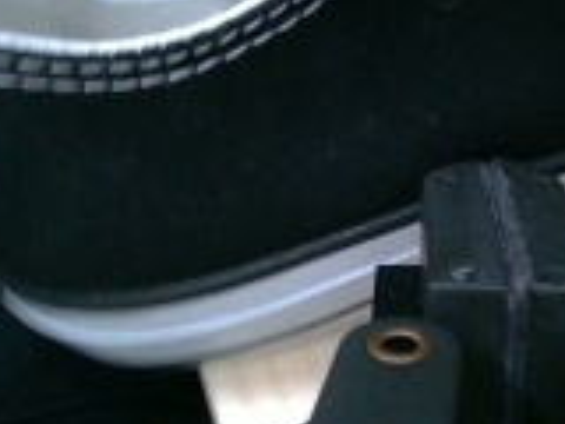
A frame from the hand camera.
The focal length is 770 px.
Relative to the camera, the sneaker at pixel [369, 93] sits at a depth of 0.121 m.
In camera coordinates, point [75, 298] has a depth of 0.152 m.
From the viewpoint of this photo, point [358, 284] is 0.132 m away.
